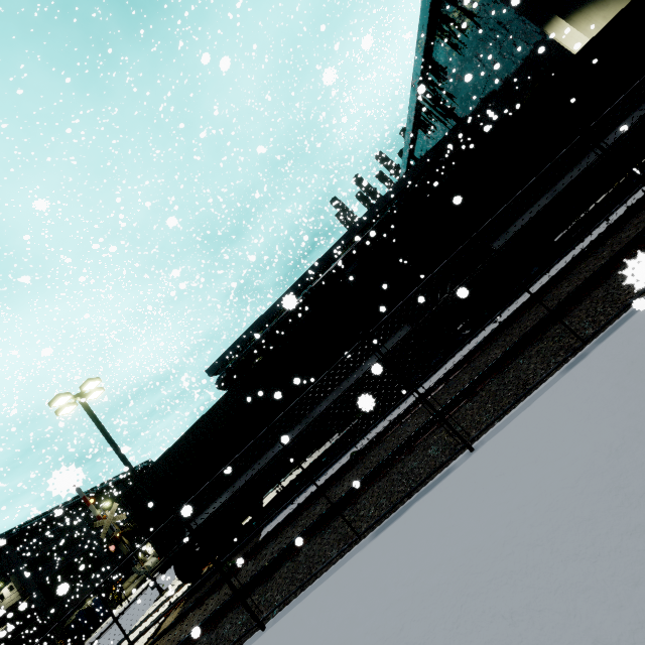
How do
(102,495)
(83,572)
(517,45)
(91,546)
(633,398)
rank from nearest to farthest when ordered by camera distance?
(633,398) → (517,45) → (83,572) → (91,546) → (102,495)

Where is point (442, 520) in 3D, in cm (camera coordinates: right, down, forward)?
(137, 225, 367)

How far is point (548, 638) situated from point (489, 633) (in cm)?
40

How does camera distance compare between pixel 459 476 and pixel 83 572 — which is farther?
pixel 83 572

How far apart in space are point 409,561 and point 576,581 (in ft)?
5.86

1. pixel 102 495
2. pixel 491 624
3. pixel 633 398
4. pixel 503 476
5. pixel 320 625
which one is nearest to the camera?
pixel 491 624

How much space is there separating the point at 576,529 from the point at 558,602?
509 millimetres

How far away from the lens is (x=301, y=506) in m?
8.14

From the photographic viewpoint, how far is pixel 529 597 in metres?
2.28

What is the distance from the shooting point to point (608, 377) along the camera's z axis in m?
3.50

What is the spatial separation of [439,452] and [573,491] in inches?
98.9

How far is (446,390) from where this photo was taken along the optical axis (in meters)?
7.33

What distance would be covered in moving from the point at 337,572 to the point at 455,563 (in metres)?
2.34

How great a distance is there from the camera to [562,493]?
8.80 ft

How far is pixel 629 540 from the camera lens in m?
2.12

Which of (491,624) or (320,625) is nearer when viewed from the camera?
(491,624)

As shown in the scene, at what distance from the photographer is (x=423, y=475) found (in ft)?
16.0

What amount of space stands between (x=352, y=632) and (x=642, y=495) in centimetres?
293

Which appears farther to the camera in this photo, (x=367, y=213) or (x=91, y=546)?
(x=91, y=546)

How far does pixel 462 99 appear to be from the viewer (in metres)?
25.5

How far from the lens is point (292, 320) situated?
29.2 meters

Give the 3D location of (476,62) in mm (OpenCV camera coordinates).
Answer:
(10522, -17766, 22078)

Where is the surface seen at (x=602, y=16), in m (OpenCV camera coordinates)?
(14.63, -16.00, 16.88)
